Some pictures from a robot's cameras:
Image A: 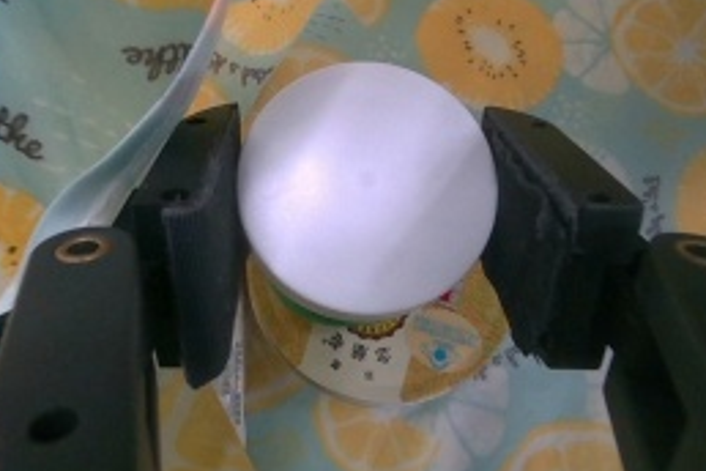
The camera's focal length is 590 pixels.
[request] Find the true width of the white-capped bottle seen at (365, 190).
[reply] 0.037 meters
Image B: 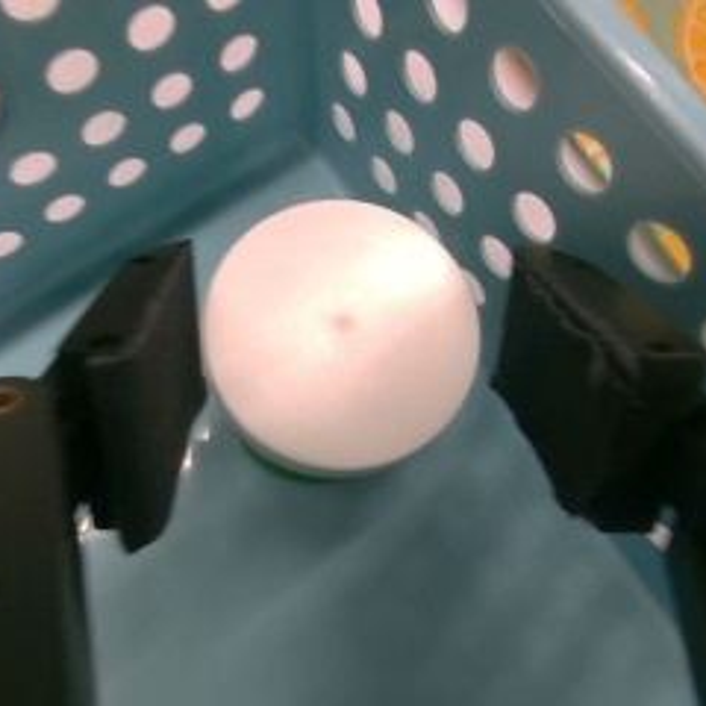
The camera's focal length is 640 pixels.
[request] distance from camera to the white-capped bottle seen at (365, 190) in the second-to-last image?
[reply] 0.084 meters
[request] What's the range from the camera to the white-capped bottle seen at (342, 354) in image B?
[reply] 0.089 meters
